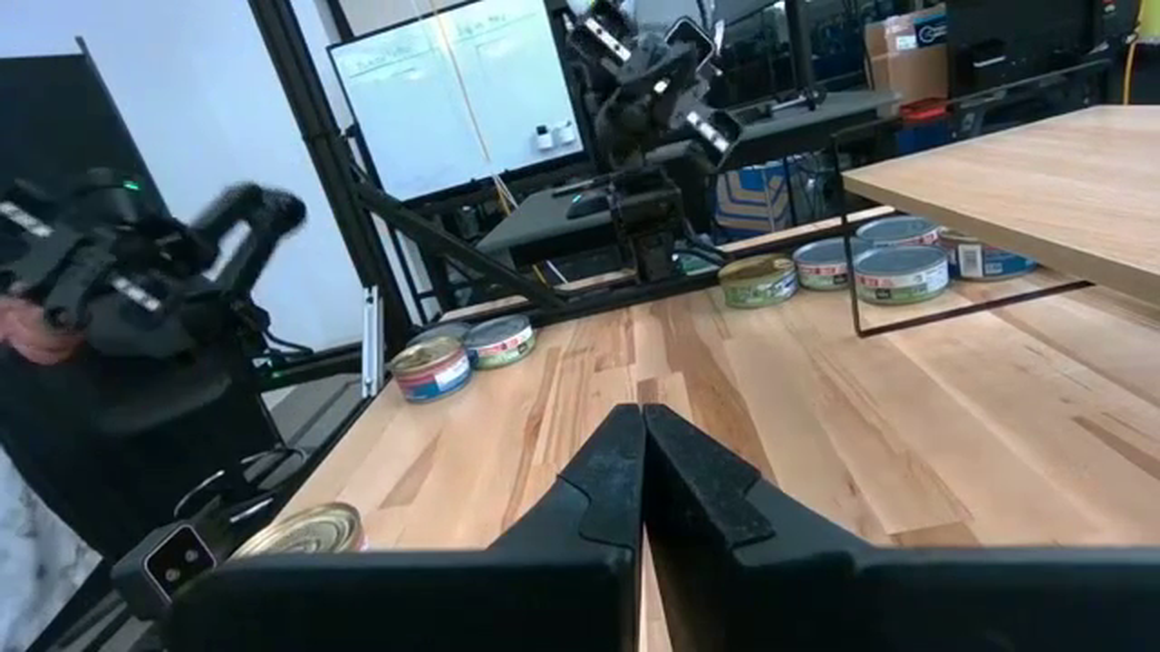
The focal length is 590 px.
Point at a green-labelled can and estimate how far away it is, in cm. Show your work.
Pixel: (758, 279)
Opposite edges: (724, 288), (795, 274)
Size in pixels = √((795 - 724)² + (288 - 274)²) = 72 px
Real size ≈ 7.8 cm
Depth = focal length × real size / size in pixels = 590 × 7.8 / 72 = 63.9 cm
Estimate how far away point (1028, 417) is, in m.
0.362
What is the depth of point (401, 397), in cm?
67.8
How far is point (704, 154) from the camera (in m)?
0.552
